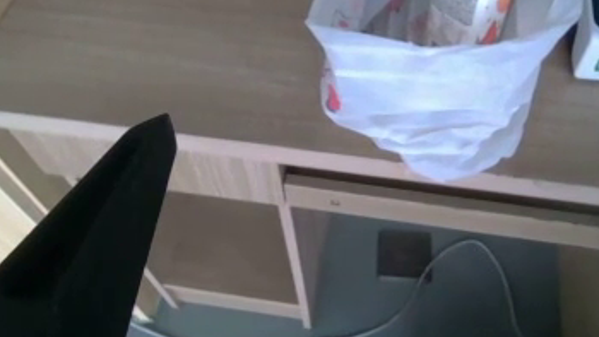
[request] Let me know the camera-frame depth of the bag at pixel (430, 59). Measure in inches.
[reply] 15.8in
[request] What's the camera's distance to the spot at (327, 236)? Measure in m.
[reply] 1.240m
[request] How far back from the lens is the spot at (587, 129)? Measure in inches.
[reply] 20.3in
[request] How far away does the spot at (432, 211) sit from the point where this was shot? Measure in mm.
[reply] 607mm
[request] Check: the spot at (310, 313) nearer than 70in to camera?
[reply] Yes
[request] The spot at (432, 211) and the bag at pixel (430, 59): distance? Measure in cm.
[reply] 24.5cm
